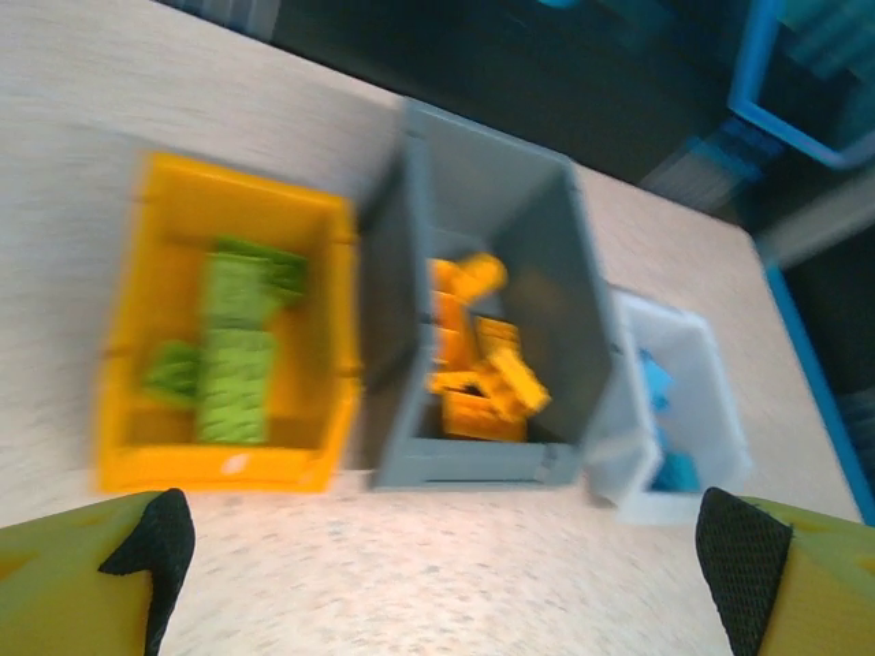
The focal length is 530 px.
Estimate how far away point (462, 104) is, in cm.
56.7
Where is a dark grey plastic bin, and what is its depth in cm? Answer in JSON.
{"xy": [466, 190], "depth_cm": 44.1}
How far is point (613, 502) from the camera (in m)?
0.414
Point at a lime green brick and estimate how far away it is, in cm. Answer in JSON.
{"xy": [238, 356], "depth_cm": 29.5}
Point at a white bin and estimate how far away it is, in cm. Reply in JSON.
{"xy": [700, 422], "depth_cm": 47.3}
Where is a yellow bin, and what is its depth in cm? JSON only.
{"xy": [193, 201], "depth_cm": 31.9}
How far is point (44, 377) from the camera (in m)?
0.291
